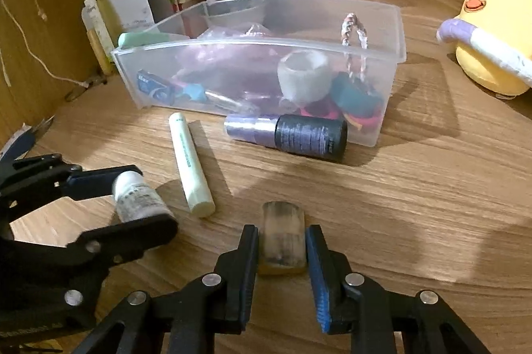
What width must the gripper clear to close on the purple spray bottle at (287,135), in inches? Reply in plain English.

For the purple spray bottle at (287,135), the width is 1.0 inches.

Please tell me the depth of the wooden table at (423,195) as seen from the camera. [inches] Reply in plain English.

Looking through the camera, the wooden table at (423,195) is about 5.4 inches away.

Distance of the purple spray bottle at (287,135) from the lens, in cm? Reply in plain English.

The camera sees the purple spray bottle at (287,135) at a depth of 15.6 centimeters.

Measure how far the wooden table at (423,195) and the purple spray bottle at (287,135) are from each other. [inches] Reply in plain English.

Going straight from the wooden table at (423,195) to the purple spray bottle at (287,135) covers 3.8 inches.

